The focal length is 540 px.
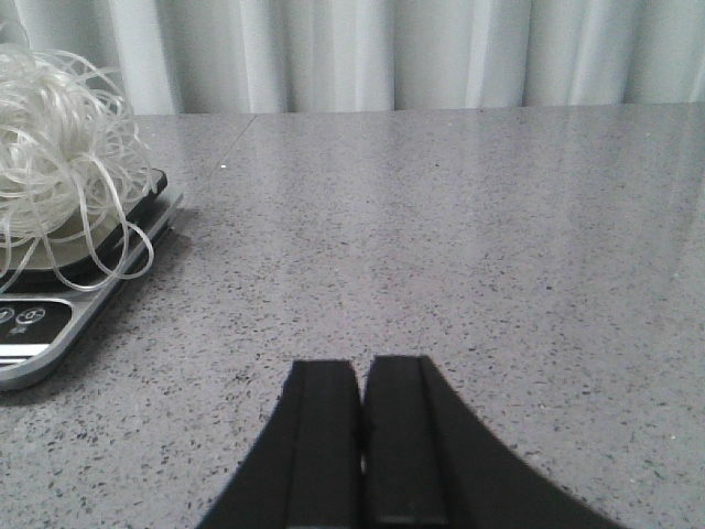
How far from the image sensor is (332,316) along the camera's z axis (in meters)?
0.282

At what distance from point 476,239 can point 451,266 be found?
0.040 m

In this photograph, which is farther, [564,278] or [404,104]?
[404,104]

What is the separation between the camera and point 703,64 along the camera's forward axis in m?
0.637

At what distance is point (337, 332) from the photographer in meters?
0.270

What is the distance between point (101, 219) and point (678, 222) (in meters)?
0.365

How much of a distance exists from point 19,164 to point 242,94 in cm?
45.5

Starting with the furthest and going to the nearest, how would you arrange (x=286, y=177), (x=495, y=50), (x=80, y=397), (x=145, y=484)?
(x=495, y=50) > (x=286, y=177) > (x=80, y=397) > (x=145, y=484)

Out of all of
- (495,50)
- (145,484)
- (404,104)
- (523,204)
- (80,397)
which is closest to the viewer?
(145,484)

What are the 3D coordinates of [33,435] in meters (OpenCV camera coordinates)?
(-0.124, 0.073, 0.216)

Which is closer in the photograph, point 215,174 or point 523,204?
point 523,204

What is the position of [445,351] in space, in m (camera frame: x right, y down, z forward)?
(0.045, 0.047, 0.255)

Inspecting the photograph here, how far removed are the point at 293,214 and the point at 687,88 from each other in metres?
0.537

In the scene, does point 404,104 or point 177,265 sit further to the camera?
point 404,104

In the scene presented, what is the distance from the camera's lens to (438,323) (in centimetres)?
27.5

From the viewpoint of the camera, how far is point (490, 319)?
276mm

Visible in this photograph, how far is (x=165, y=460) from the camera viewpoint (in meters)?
0.203

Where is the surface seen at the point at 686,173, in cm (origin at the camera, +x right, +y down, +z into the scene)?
(27.6, -6.4, 44.7)

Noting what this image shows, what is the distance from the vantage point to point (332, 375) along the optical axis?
0.107 metres

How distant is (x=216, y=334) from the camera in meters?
0.271

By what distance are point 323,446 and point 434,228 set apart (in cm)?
29.3

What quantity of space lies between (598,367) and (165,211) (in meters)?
0.270

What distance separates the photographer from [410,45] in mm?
645
